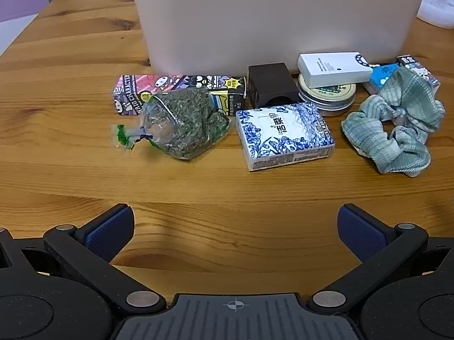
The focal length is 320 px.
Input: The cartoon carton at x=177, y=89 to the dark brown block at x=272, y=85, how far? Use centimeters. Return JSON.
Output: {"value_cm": 7.5}
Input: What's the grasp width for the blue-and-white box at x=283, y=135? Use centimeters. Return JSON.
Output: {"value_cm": 6.5}
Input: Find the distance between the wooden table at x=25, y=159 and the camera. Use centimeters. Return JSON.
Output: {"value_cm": 23.2}
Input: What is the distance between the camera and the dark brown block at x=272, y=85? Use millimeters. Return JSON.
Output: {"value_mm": 248}
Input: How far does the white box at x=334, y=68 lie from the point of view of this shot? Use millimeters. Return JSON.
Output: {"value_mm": 256}
